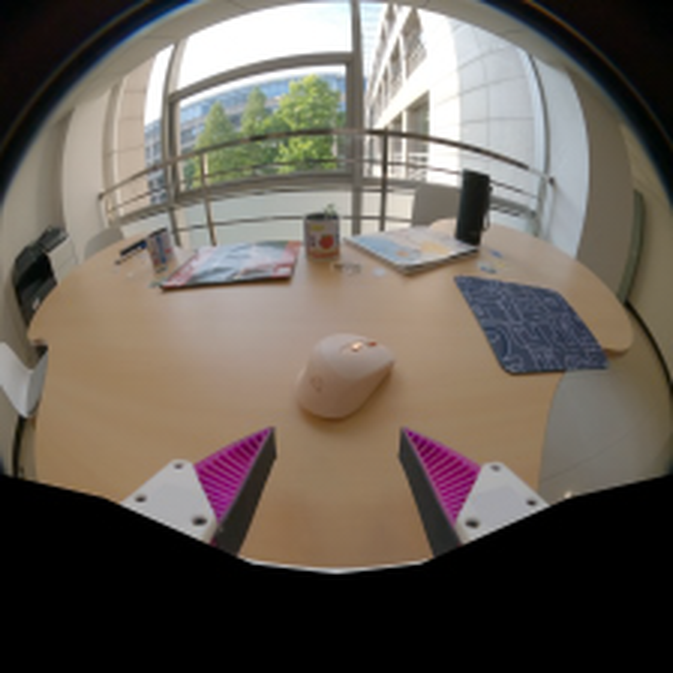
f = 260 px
I'm about to grab the small pale mouse. How wide is it? Write numbers in words.

seven centimetres

Say the depth of the booklet at column 265, row 259. Write numbers in words.

fifty centimetres

camera to the dark cup distance pls
Write numbers in words.

fifty-four centimetres

Straight-line distance, the dark cup at column 476, row 193 to the small pale mouse at column 341, row 374? Write numbers in words.

sixty-two centimetres

How far is the small pale mouse from where the picture was taken? Write numbers in words.

twenty-four centimetres

